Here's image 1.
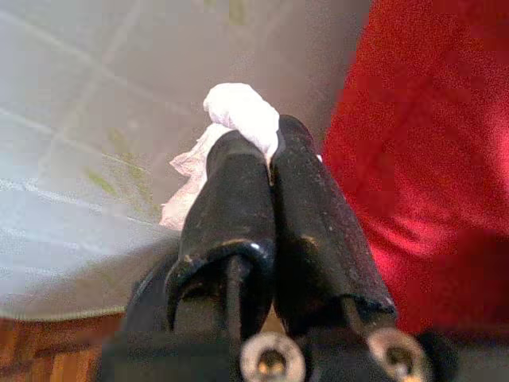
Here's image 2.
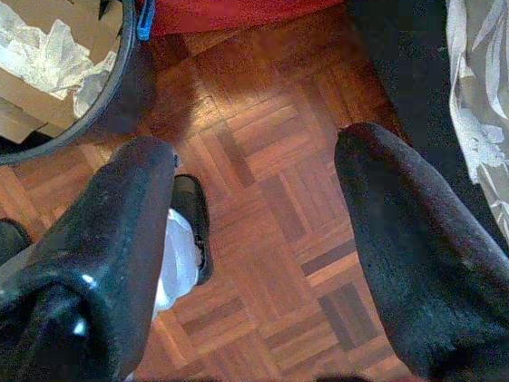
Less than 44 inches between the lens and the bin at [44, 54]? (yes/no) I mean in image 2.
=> Yes
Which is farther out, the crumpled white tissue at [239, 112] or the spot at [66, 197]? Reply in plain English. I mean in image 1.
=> Looks like the spot at [66, 197].
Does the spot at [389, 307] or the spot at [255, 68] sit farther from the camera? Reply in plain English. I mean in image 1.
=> The spot at [255, 68] is deeper.
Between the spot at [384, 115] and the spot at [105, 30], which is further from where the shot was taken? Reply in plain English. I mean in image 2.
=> the spot at [384, 115]
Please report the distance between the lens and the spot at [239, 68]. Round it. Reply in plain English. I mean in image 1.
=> Estimated at 11 inches.
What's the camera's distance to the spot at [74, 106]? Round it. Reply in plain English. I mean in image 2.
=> Maybe 17 inches.
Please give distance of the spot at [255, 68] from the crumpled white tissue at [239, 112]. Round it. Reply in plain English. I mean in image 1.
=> roughly 9 inches
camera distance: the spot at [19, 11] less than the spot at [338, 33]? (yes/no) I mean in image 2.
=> Yes
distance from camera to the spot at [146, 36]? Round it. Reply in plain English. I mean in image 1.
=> 10 inches, roughly.
